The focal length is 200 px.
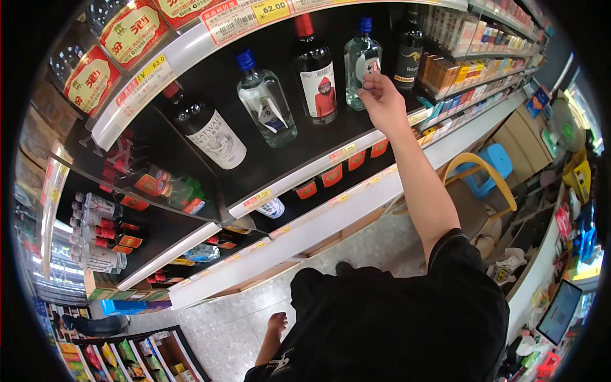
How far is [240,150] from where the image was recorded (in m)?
0.380

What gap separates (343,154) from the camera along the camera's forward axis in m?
0.403

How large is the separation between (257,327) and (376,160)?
4.622 feet

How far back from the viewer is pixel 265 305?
1331 mm

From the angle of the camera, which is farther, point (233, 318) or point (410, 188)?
point (233, 318)

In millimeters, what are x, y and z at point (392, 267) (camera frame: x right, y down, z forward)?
(590, 502, 1301)

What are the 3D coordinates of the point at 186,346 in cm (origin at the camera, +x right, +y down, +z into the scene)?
(-124.1, 144.2, 119.4)

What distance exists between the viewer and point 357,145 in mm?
399

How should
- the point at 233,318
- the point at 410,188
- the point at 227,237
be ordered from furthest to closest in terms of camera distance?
the point at 233,318 > the point at 227,237 > the point at 410,188

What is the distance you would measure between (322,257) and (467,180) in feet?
4.360

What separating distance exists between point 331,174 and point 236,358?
1.715 metres

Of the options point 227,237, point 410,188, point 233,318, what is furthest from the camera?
point 233,318

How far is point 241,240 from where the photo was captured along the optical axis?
0.675 metres

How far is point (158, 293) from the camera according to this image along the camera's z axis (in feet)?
2.006

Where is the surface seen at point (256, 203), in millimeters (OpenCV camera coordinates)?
(-119, 8, 403)

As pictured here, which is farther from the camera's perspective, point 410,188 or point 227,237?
point 227,237

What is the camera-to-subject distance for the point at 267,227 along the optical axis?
67.1 cm

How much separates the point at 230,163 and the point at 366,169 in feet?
1.804

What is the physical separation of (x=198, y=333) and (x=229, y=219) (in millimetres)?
1673

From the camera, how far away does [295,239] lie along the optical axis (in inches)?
26.93

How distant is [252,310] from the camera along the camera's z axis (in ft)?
4.407

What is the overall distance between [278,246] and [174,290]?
54.8 centimetres
